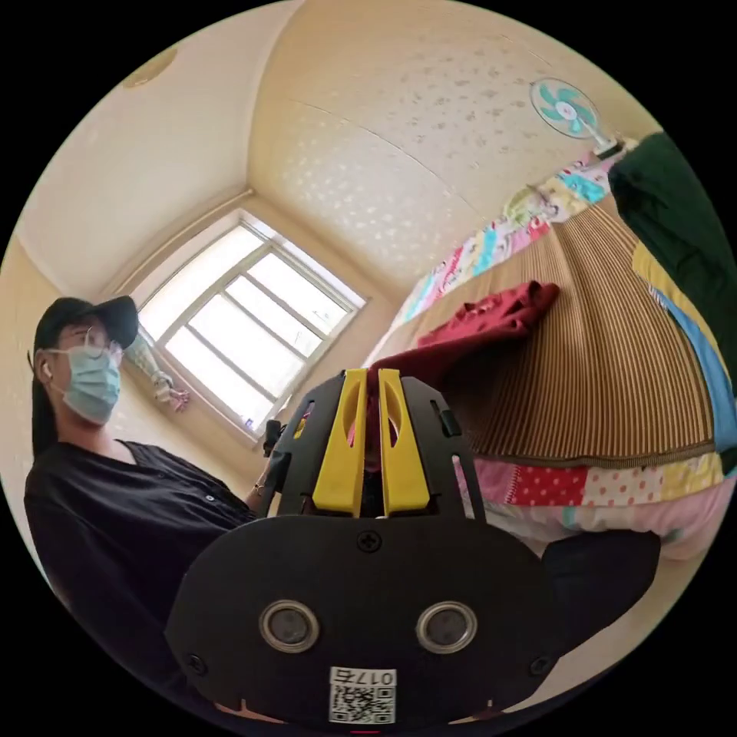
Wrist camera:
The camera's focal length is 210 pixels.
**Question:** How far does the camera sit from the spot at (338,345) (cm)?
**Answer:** about 233.0cm

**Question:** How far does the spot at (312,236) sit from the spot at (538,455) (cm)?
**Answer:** about 300.9cm

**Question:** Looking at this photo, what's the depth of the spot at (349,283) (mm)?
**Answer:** about 2453mm

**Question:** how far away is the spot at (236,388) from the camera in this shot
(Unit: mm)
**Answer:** about 2020mm

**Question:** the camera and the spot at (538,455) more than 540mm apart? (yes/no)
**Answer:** no

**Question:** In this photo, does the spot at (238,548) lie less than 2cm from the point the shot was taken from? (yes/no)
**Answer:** no

